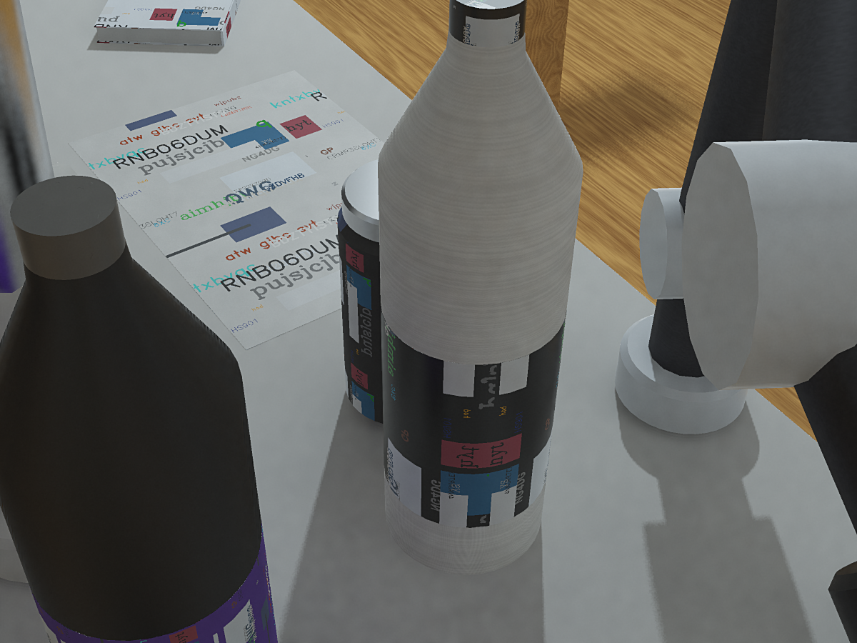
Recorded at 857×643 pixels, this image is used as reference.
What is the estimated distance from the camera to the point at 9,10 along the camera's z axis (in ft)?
1.41

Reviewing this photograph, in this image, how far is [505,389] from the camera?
52.4 centimetres

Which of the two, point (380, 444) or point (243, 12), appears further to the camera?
point (243, 12)

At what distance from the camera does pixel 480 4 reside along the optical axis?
1.415 feet

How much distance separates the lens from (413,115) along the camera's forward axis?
1.538 ft

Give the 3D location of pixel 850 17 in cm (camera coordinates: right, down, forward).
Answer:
(11.1, -8.0, 30.2)

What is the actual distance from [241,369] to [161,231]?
0.16 meters

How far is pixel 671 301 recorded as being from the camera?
653 mm

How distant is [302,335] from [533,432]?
0.24 metres

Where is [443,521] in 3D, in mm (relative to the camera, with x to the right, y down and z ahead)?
(8, 102, 586)

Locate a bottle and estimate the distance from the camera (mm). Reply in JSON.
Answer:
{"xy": [473, 295], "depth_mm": 484}

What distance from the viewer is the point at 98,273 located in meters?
0.34

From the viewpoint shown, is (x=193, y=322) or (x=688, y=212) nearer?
(x=688, y=212)

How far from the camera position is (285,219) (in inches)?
33.43

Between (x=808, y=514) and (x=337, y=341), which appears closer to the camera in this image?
(x=808, y=514)

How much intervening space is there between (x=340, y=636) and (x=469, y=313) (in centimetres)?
19.8

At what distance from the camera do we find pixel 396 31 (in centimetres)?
259.0

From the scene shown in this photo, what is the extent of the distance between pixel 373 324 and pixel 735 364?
378mm
